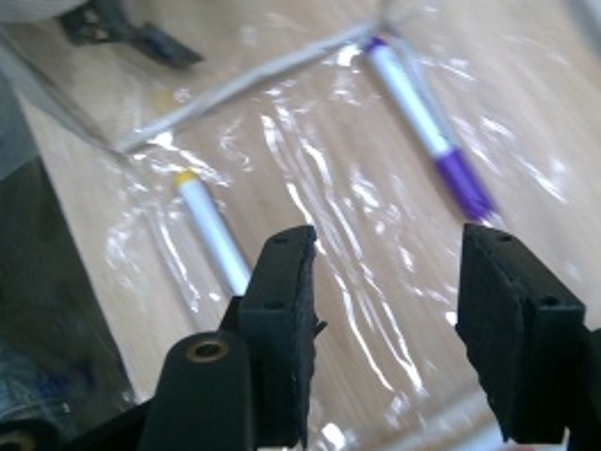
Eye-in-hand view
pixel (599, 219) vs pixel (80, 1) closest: pixel (80, 1)
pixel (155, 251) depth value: 0.306 m
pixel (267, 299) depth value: 0.076 m
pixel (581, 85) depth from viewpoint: 0.322 m
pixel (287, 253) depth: 0.091 m
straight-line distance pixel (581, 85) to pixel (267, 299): 0.333 m
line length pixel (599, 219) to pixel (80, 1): 0.306 m
